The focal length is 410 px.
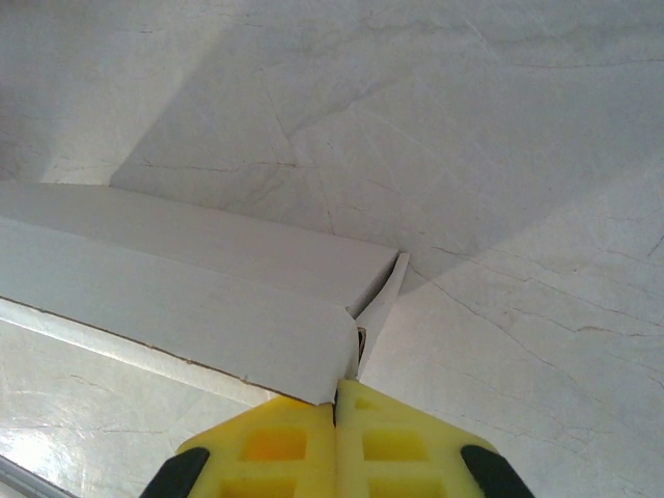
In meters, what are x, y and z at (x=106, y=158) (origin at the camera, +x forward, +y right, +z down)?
(0.264, -0.144, -0.060)

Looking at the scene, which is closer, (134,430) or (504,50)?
(504,50)

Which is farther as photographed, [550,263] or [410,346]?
[410,346]

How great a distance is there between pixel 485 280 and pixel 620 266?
62 millimetres

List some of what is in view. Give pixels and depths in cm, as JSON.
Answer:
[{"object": "paper box", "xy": [208, 301], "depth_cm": 10.4}]

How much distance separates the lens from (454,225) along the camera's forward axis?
21.2cm

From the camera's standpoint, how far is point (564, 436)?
0.208m

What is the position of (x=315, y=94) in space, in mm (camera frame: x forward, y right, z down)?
(224, -6, -86)

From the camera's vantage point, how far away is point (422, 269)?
0.717 feet

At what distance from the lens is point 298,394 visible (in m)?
0.080

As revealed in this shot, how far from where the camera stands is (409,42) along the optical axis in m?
0.208

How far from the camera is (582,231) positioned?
19.6cm

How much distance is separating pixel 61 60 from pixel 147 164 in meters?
0.094

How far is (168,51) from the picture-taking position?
0.803 ft

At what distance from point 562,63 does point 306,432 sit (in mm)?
206

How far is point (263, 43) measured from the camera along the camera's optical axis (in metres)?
0.229

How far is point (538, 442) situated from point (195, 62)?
0.938 feet

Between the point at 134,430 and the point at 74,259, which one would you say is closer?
the point at 74,259
